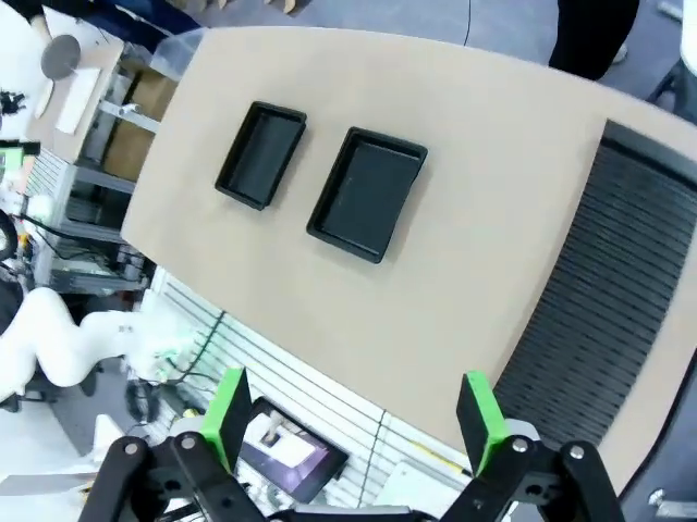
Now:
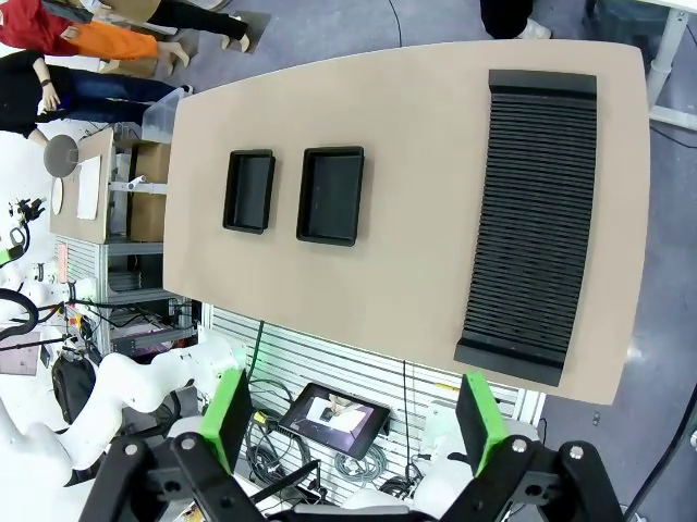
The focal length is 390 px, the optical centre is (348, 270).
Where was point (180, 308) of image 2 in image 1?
[130, 257]
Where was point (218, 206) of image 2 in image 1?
[216, 160]
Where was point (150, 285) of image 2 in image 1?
[108, 223]
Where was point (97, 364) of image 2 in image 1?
[26, 293]
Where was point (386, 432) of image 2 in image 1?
[337, 477]
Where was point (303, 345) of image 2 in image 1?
[263, 351]
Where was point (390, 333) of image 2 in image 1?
[389, 380]
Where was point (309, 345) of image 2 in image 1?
[271, 353]
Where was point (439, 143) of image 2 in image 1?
[519, 177]
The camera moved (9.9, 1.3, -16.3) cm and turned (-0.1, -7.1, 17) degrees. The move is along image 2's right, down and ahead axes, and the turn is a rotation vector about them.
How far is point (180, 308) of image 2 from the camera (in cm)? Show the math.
Same point in image 1: (130, 257)
Lens distortion: too large to triangulate
Depth by eye: about 233.8 cm
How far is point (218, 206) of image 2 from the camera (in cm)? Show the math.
Same point in image 1: (216, 160)
Lens distortion: too large to triangulate
Depth by eye: about 96.5 cm
